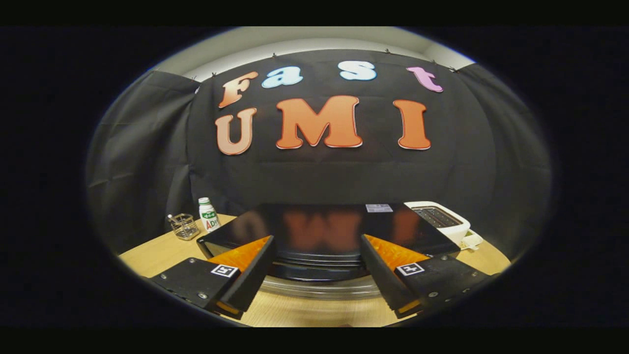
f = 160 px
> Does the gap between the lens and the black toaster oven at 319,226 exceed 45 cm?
No
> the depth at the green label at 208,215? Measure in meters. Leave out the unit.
0.391
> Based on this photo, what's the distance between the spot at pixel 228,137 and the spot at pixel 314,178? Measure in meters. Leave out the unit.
0.512
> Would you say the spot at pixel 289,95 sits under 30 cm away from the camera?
No
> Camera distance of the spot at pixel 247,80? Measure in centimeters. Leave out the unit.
62.8
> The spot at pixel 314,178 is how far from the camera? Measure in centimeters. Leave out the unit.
68.1
